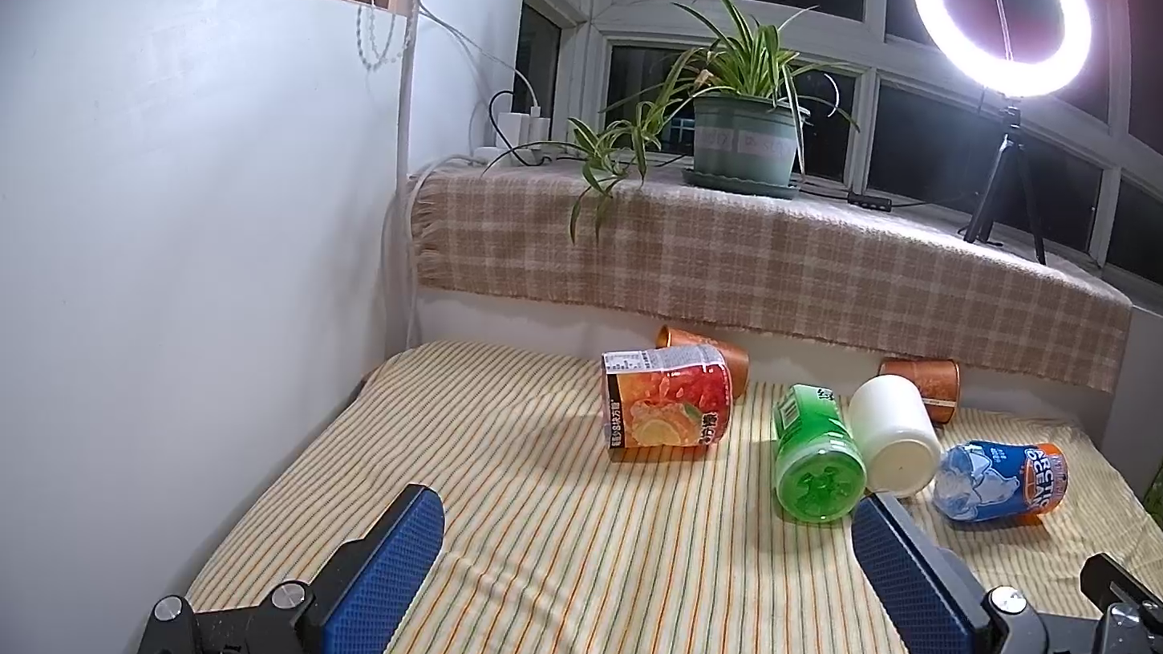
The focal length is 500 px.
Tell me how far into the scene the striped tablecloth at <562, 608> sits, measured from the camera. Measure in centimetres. 25.2
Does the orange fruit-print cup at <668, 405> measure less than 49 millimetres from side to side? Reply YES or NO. NO
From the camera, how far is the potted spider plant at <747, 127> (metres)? 0.518
